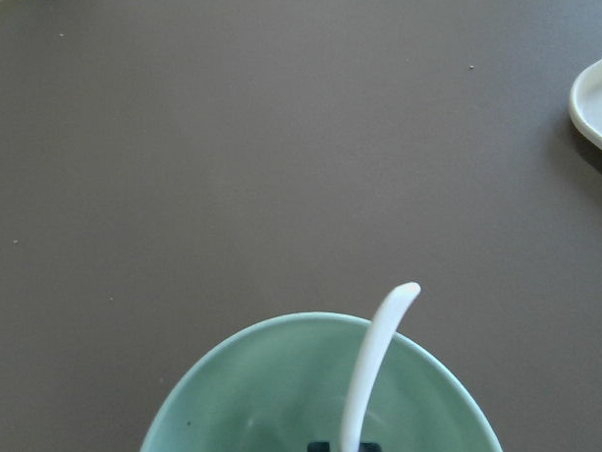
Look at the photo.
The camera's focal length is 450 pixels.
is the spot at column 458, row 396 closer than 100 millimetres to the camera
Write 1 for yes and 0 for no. 0
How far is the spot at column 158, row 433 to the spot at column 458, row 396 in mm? Roughly 125 millimetres
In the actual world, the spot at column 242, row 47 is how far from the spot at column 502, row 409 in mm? Roughly 303 millimetres
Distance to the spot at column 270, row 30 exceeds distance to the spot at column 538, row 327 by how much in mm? Roughly 143 millimetres
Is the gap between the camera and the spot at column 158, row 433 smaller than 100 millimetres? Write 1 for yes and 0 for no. 0
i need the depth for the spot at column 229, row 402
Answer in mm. Roughly 201 millimetres
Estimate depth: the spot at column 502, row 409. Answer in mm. Roughly 204 millimetres
